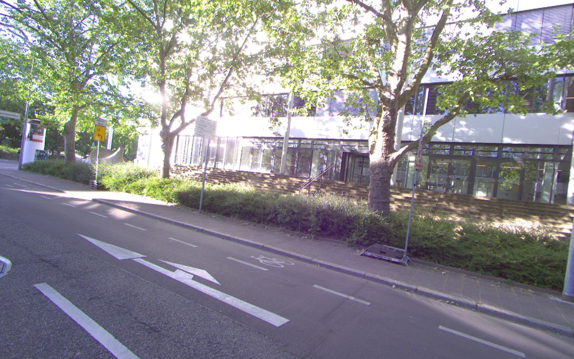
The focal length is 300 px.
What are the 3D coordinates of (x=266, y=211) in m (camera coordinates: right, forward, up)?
(-0.75, 10.18, -0.79)

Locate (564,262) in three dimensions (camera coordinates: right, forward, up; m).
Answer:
(6.01, 6.42, -1.57)

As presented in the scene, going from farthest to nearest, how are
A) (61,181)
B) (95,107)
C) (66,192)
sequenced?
1. (95,107)
2. (61,181)
3. (66,192)

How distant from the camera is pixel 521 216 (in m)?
12.3

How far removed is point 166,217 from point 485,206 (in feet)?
44.7

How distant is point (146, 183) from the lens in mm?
13799

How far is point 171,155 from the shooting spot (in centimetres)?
1405

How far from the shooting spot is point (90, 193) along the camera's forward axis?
45.4 ft

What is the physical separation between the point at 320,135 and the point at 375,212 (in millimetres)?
15598

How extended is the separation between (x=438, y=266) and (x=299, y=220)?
13.1ft

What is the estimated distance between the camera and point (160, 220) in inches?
381

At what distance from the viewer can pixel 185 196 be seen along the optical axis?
12.2 m

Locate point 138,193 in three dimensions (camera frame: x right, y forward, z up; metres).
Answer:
(-7.06, 13.89, -0.28)

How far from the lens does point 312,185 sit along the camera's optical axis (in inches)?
716

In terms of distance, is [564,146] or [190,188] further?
[564,146]

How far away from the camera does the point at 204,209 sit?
11579 millimetres

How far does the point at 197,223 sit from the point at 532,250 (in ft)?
29.4

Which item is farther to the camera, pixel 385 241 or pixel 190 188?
pixel 190 188

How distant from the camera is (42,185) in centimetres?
1488

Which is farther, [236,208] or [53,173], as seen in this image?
[53,173]

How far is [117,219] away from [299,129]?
17.8m

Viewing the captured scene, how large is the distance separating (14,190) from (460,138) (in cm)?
2284

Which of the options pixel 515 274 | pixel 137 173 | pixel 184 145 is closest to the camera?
pixel 515 274
